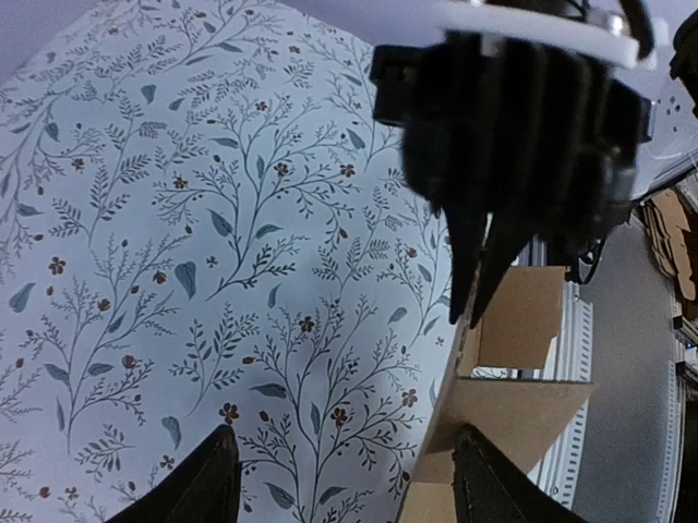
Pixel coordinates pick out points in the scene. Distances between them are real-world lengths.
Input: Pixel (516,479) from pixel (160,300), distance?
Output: 29.8 cm.
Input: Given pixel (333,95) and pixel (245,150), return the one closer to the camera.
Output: Pixel (245,150).
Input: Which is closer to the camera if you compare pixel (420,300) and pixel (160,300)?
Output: Pixel (160,300).
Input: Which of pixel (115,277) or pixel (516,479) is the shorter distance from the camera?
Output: Pixel (516,479).
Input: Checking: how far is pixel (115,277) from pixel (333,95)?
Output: 33.5 cm.
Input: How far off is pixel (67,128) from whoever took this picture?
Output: 30.4 cm.
